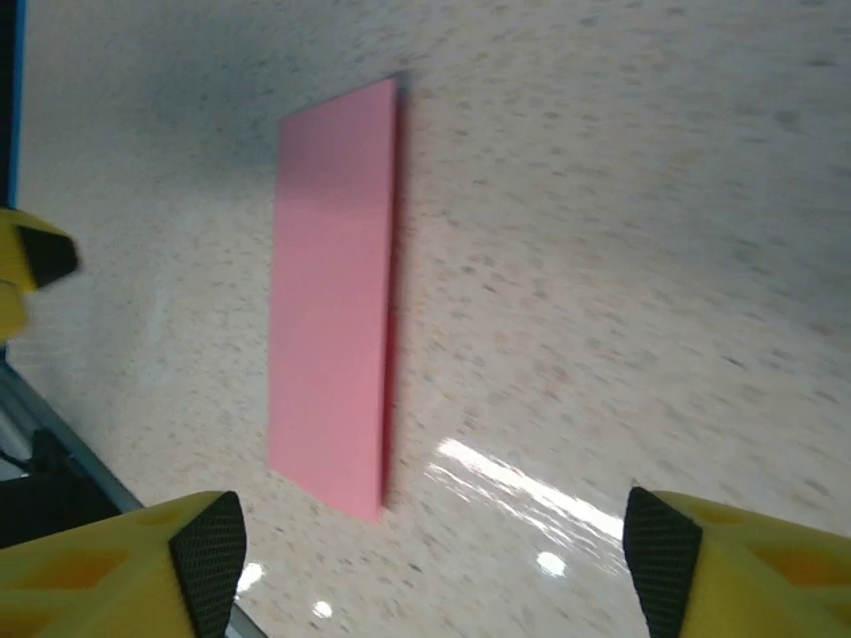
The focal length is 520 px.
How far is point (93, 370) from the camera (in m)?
0.448
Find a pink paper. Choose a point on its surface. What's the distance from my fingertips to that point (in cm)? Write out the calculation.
Where the fingertips would meet: at (435, 517), depth ≈ 9.3 cm
Pink paper: at (335, 152), depth ≈ 25.2 cm
Ahead = object depth - fingertip depth = 25.2 - 9.3 = 15.9 cm
Right of the fingertips ≈ -4.6 cm
Down from the fingertips ≈ -11.8 cm
Straight-line distance = sqrt(ahead^2 + right^2 + down^2) = sqrt(15.9^2 + (-4.6)^2 + (-11.8)^2) = 20.3 cm
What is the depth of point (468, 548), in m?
0.208
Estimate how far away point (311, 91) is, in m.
0.263
